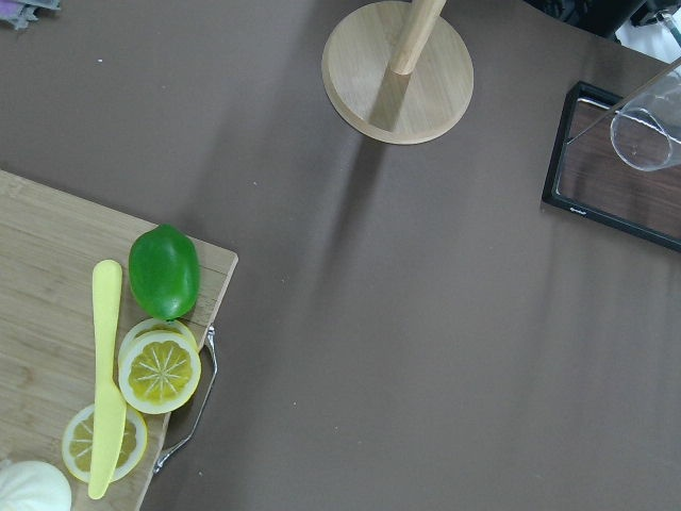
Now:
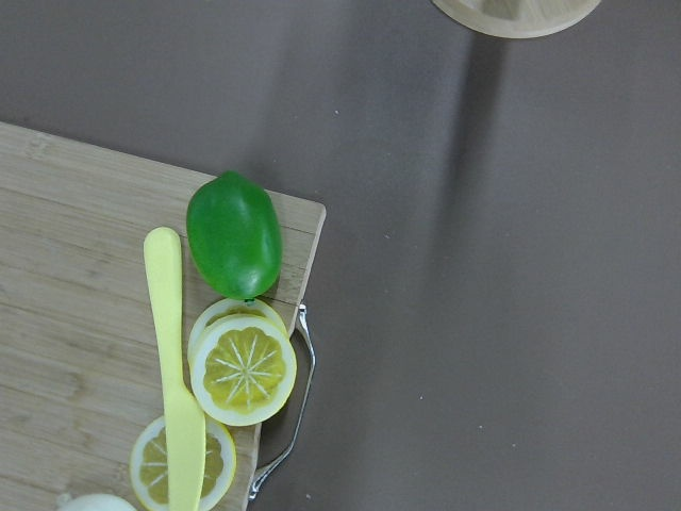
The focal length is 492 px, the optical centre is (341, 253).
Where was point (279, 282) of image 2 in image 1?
[195, 309]
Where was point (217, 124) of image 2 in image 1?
[161, 183]
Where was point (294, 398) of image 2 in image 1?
[197, 397]
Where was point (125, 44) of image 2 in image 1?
[94, 113]
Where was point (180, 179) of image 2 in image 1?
[127, 224]
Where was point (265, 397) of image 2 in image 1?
[174, 393]
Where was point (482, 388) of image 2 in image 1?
[341, 398]
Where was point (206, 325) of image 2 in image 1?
[135, 336]
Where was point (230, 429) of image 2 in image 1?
[145, 417]
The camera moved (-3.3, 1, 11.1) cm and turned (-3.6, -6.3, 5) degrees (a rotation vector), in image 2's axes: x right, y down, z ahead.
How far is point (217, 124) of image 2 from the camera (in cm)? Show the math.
Same point in image 1: (161, 183)
Lens distortion: small
With the camera's turn undone = (161, 183) rotated by (3.6, 6.3, -5) degrees = (212, 167)
Shift in y = 167 - 124 = 43 px
Pixels from centre = 167 - 253 = -86 px
Depth = (focal length * move down - pixels from centre * move ahead) / shift = (492 * 1 - (-86) * 11.1) / 43 = (492 - (-954.6)) / 43 = 1446.6 / 43 = 33.6 cm
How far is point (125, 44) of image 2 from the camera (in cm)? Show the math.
Same point in image 1: (94, 113)
Lens distortion: small
With the camera's turn undone = (94, 113) rotated by (3.6, 6.3, -5) degrees = (143, 106)
Shift in y = 106 - 44 = 62 px
Pixels from centre = 106 - 253 = -147 px
Depth = (focal length * move down - pixels from centre * move ahead) / shift = (492 * 1 - (-147) * 11.1) / 62 = (492 - (-1631.7)) / 62 = 2123.7 / 62 = 34.3 cm
